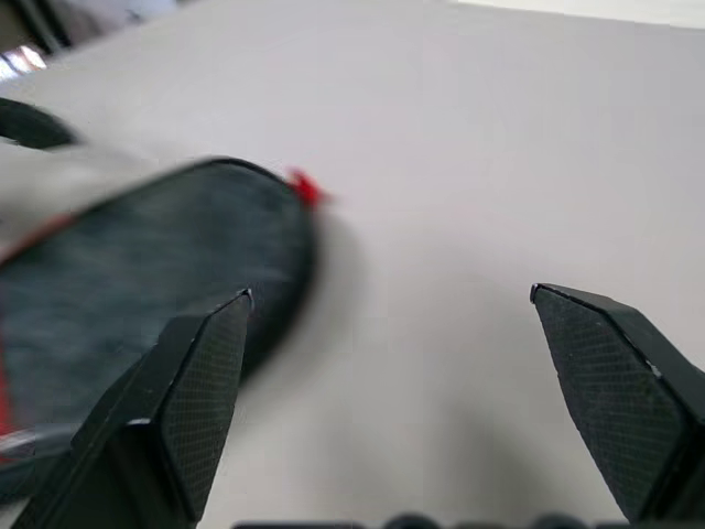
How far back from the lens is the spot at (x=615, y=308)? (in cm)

8.0

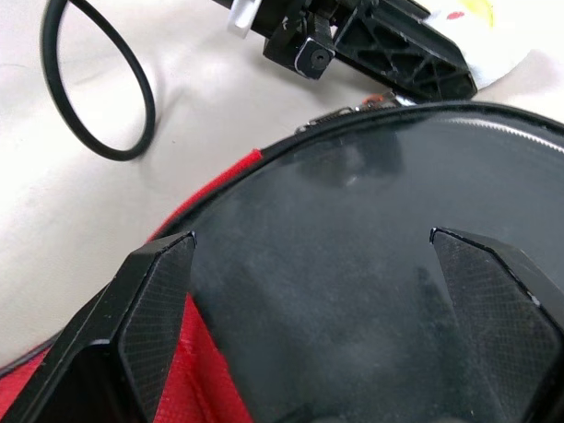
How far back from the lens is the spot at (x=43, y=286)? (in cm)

13.9

